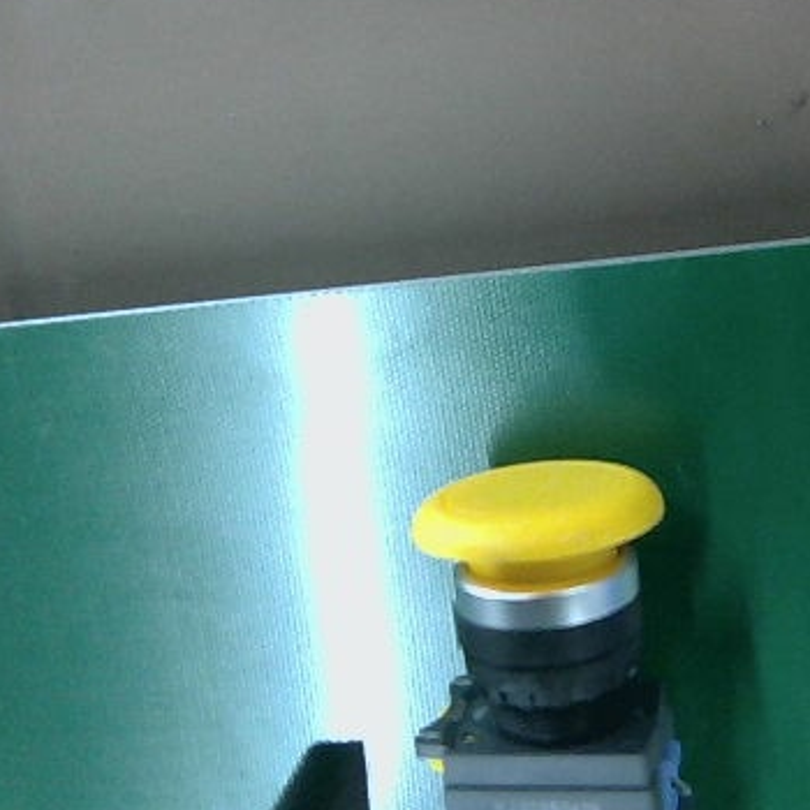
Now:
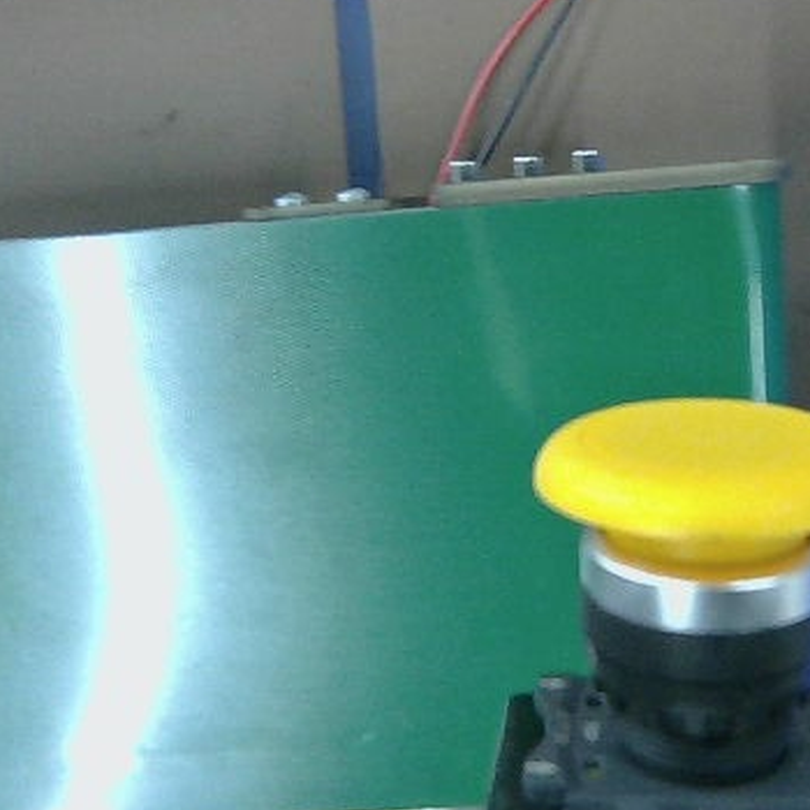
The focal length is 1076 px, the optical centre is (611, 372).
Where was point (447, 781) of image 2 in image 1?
out of view
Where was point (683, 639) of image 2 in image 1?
moved
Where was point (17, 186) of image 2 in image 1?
[594, 198]
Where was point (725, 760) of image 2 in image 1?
moved
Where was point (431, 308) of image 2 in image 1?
out of view
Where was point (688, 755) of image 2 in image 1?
moved
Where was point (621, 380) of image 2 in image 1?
out of view
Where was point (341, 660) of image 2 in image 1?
out of view
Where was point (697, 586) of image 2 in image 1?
moved
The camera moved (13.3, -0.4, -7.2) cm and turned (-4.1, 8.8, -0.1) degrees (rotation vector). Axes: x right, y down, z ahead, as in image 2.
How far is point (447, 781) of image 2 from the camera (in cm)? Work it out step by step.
In image 1: out of view, so can't triangulate
Depth: about 27.0 cm
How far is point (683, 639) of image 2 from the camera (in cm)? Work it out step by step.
In image 1: it moved, so can't triangulate
Depth: about 12.6 cm
